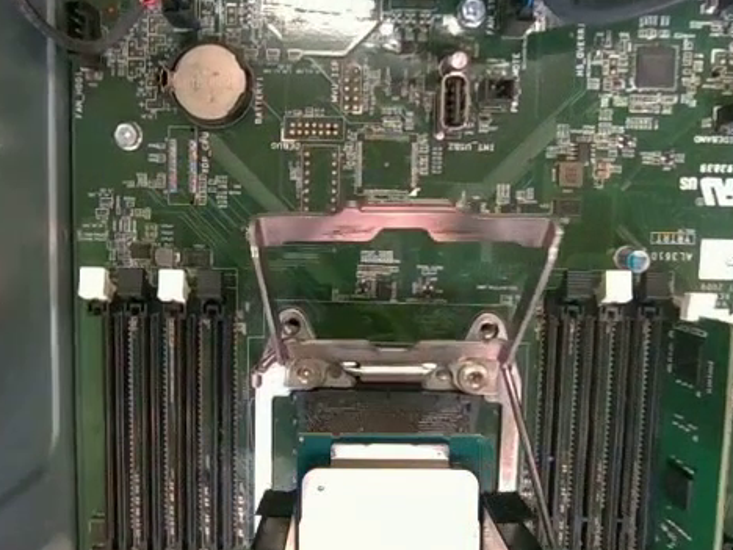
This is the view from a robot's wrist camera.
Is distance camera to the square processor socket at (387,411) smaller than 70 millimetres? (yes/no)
no
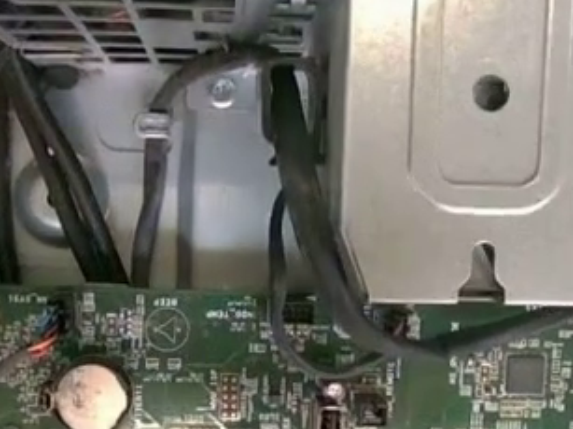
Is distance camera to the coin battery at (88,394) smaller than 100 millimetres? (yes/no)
no
